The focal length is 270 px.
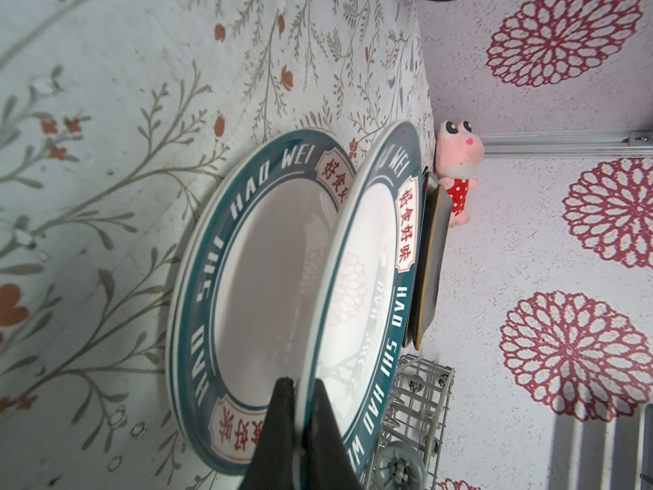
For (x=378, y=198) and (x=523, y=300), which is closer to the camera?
(x=378, y=198)

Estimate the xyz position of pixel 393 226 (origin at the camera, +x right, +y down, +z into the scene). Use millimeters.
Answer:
(45, -13, 198)

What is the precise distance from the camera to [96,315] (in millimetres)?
88

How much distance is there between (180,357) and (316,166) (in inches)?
4.65

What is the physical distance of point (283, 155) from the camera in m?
0.13

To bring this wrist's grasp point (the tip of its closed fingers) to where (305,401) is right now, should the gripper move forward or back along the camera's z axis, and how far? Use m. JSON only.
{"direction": "back", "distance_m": 0.019}

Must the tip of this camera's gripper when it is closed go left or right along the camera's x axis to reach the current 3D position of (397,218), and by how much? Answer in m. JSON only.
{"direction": "right", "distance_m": 0.058}

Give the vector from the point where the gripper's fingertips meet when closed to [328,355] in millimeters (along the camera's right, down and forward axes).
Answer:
(10, 12, 68)

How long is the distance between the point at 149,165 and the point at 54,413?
83 millimetres

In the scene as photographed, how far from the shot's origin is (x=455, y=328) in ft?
2.08

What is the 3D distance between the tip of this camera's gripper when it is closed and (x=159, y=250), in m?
0.07

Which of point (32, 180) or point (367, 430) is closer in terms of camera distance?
point (32, 180)

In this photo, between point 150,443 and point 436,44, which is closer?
point 150,443

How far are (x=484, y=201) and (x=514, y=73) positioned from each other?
252 mm

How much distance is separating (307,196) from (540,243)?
0.63m

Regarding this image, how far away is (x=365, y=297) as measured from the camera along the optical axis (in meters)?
0.19

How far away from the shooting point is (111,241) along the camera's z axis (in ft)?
0.29

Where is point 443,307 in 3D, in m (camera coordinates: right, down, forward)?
(0.259, 0.131, 0.654)

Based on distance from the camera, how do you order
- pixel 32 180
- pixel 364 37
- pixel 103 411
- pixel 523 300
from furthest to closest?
1. pixel 523 300
2. pixel 364 37
3. pixel 103 411
4. pixel 32 180

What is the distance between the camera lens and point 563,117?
0.57 m

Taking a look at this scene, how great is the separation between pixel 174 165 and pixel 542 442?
72.1cm

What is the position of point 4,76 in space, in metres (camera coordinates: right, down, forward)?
(-0.083, -0.041, 0.062)

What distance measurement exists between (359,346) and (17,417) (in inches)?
6.46

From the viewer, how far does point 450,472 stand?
581mm

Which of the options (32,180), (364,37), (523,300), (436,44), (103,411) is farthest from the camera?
(523,300)

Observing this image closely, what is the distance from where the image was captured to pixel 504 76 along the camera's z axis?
51.6cm

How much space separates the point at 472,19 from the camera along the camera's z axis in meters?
0.43
